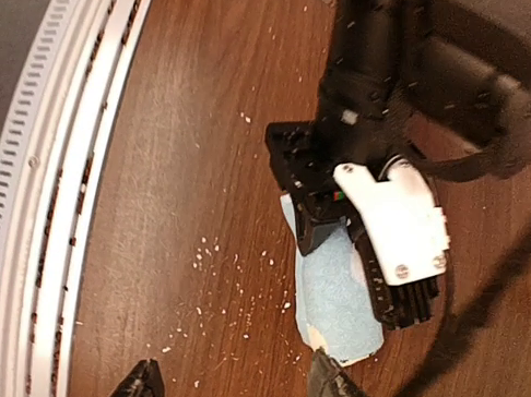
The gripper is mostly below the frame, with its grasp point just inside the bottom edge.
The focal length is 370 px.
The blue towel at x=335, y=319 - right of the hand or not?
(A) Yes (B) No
A

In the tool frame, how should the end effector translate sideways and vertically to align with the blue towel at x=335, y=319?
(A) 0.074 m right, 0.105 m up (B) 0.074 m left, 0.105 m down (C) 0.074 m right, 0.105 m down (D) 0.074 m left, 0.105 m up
C

